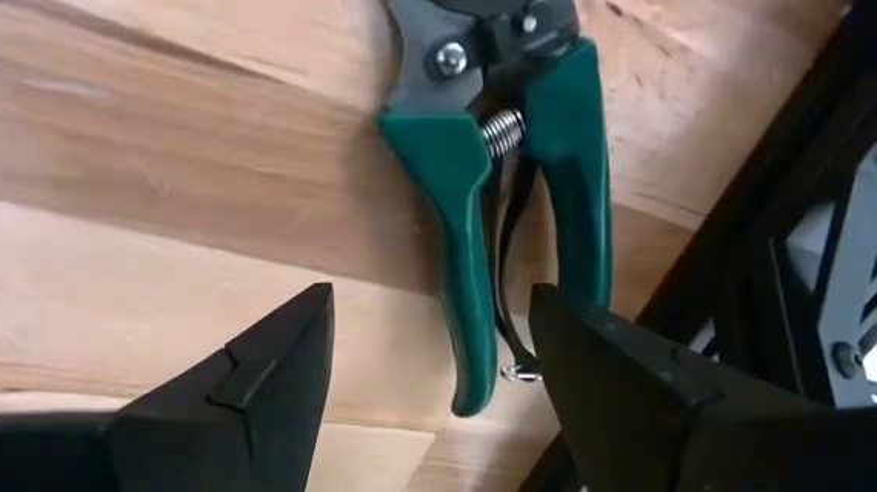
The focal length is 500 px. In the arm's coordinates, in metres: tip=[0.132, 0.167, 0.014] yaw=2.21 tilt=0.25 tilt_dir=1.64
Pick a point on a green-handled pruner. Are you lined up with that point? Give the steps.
Green-handled pruner: pixel (565, 140)
Spot straight below the gripper: (405, 226)
Error right in the picture ~ 0.034 m
Error up in the picture ~ 0.029 m
Picture right, in the arm's axes = (cos(yaw), sin(yaw)) = (cos(2.21), sin(2.21)) = (-0.597, 0.803)
Picture up, in the arm's axes = (-sin(yaw), cos(yaw)) = (-0.803, -0.597)
Move = error right * picture right + error up * picture up = 0.034 * (-0.597, 0.803) + 0.029 * (-0.803, -0.597) = (-0.044, 0.010) m
New position = tip + move = (0.132, 0.167) + (-0.044, 0.010) = (0.088, 0.177) m
Length of the move = sqrt((-0.044)**2 + 0.010**2) = 0.045 m
Lined up (within 0.02 m)? 0.045 >= 0.02, so no
